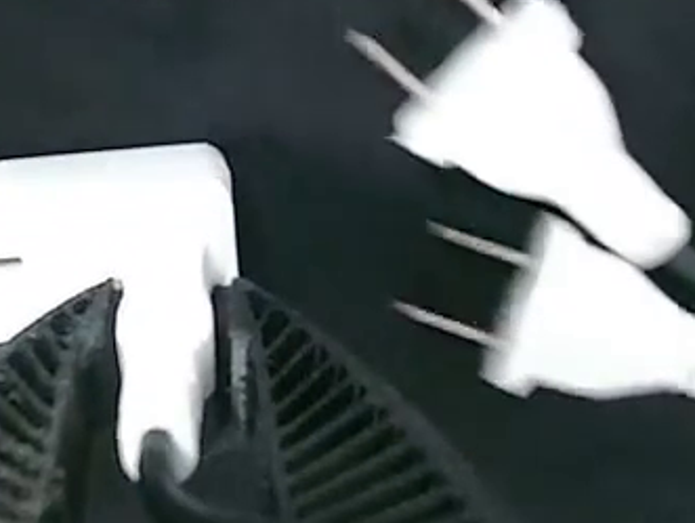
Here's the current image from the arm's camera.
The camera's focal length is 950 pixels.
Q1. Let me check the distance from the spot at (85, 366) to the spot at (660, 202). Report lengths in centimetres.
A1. 8 centimetres

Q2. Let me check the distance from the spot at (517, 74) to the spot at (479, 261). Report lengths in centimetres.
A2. 3 centimetres

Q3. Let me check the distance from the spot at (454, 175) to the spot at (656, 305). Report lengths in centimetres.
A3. 3 centimetres

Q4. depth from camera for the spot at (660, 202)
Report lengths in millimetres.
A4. 134 millimetres

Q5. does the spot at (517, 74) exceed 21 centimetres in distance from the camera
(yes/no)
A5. no

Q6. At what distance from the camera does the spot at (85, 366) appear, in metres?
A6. 0.11 metres

